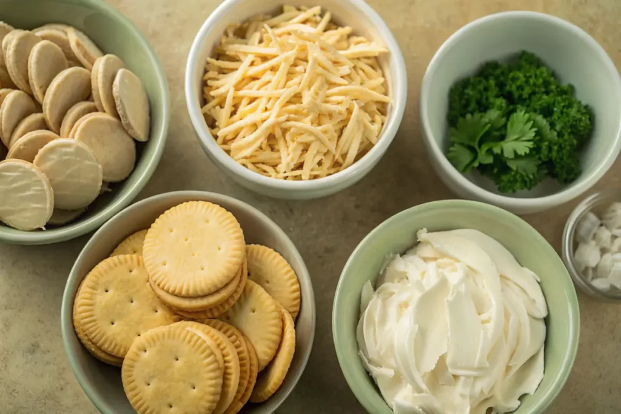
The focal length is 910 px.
Prompt: How far away does point (481,246) sit from the point where this was shot in mm? Leave out the unit.
Response: 427

Prompt: Estimate how far from the lens the round shortbread cookie at (120,304) is. [mm] Leave out the unit.
Response: 418

Prompt: Please tell me the depth of point (134,116) as seen from the camera. [mm] Leave out the unit.
Response: 443

Prompt: Checking: how far is point (461,103) from my camera right now in mm? Leave out the unit.
Response: 474

